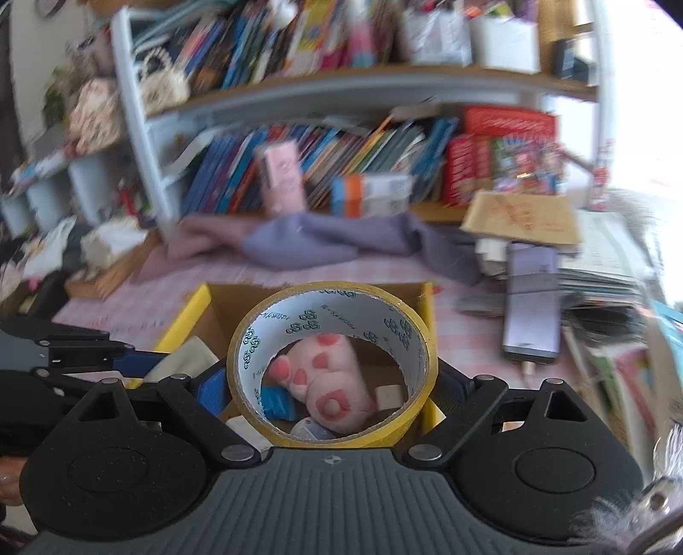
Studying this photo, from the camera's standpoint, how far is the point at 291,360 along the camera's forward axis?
30.4 centimetres

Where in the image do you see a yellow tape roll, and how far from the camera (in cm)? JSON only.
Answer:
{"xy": [333, 309], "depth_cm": 14.5}

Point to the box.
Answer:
[427, 307]

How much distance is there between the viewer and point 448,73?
0.411 meters

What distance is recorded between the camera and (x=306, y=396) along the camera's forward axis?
0.281 metres

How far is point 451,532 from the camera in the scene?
3.5 centimetres

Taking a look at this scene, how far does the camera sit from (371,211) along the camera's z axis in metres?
0.604

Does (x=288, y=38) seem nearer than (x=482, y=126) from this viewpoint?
Yes

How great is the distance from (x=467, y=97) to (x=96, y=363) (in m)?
0.820

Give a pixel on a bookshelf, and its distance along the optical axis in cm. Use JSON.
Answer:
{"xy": [342, 158], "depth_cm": 61.4}

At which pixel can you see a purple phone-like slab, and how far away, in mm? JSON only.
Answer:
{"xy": [531, 307], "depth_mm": 335}

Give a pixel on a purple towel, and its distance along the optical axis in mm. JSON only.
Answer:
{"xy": [324, 243], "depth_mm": 554}

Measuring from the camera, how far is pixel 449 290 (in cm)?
46.1

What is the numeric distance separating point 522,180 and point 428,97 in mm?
291

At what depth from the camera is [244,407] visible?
0.335 feet

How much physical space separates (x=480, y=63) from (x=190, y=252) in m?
0.639

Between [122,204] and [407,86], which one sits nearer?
[407,86]

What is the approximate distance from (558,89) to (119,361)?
28.44 inches

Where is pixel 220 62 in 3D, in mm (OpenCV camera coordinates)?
(-234, -468, 522)

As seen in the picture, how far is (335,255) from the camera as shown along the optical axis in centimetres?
55.2

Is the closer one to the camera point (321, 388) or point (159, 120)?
point (321, 388)

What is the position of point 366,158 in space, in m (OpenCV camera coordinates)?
(0.070, -0.252, 0.599)

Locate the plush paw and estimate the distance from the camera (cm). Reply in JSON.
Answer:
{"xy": [328, 379], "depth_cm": 27.8}
